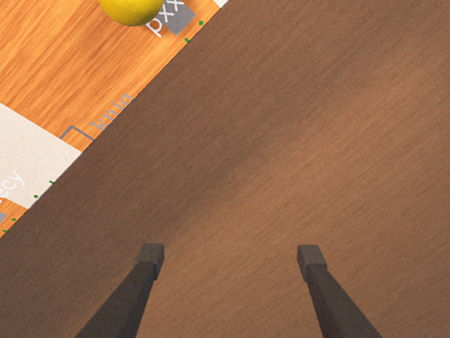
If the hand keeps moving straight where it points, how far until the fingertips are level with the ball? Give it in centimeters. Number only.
19.4
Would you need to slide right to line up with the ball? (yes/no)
no
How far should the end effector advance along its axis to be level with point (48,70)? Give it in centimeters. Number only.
25.9
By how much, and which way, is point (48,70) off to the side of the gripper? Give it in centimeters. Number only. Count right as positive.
-18.0
